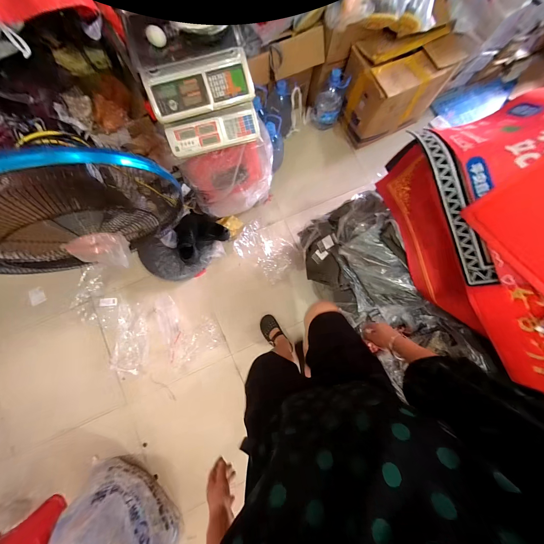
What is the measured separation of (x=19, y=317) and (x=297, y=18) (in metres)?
2.08

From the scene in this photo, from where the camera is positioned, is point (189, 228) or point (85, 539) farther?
point (189, 228)

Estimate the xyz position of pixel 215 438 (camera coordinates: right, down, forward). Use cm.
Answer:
(-28.5, 83.9, 117.6)

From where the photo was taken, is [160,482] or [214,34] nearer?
[214,34]

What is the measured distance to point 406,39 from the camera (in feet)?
3.48

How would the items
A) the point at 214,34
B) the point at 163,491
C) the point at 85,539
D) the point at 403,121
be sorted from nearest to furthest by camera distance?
the point at 214,34 < the point at 85,539 < the point at 163,491 < the point at 403,121

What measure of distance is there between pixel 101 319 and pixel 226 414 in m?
0.85

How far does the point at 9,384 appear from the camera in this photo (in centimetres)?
127.9

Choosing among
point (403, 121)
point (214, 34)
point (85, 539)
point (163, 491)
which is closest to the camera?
point (214, 34)

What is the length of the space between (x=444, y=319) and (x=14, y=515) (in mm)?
2187

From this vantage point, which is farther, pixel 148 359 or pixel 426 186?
pixel 148 359

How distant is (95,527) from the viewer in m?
0.78

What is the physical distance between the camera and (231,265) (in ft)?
4.41

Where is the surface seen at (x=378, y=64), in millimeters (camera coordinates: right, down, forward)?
(496, -968, 1085)

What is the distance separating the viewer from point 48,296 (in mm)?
1324

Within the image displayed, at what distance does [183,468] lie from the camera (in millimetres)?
1168

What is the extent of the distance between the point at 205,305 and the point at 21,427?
3.838 ft

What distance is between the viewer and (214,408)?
121.5 centimetres

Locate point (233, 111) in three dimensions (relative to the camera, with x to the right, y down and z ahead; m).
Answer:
(-0.135, -0.559, 0.810)

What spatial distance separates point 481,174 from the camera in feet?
2.04

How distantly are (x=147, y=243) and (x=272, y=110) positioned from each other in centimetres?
98.4

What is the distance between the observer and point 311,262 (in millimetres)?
1133

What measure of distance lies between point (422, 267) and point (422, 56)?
1042 mm
